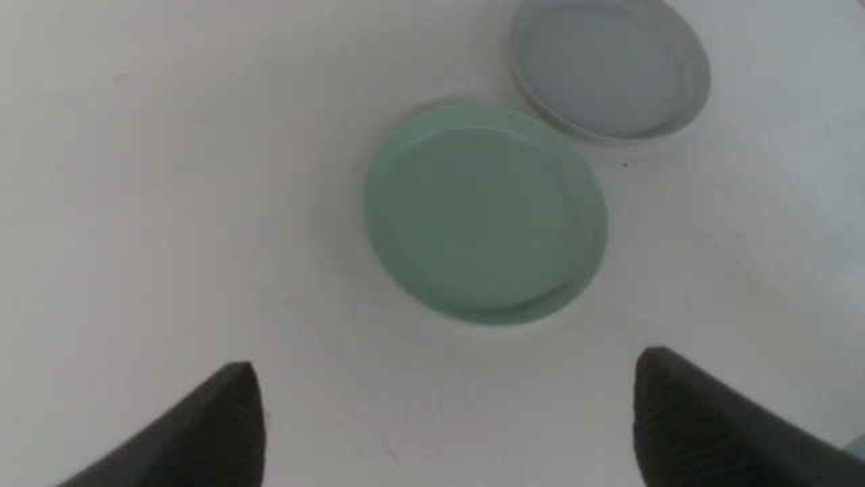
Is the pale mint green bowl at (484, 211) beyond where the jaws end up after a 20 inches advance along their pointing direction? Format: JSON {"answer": false}
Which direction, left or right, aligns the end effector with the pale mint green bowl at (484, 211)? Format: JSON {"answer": "right"}
